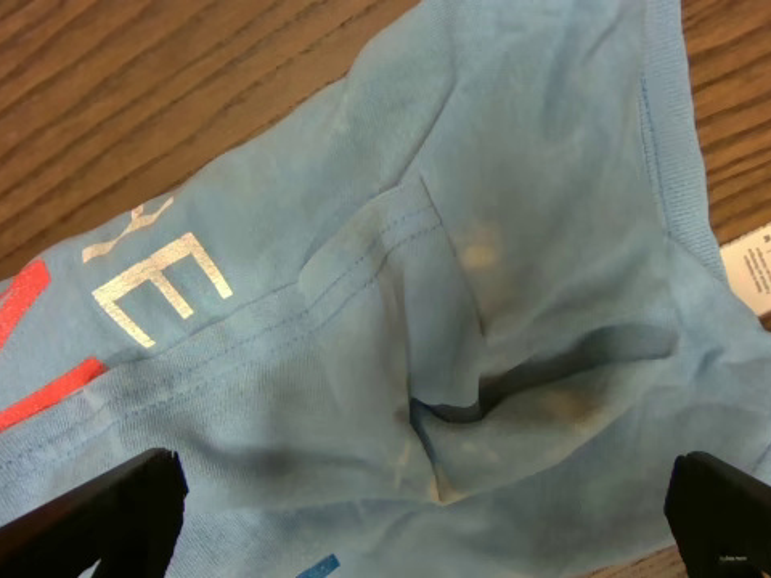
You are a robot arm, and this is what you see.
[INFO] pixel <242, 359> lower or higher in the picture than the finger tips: Higher
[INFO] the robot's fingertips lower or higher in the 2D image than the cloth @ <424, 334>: Lower
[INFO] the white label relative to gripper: Right 11 cm, then up 1 cm, then forward 9 cm
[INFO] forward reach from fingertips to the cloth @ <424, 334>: 7 cm
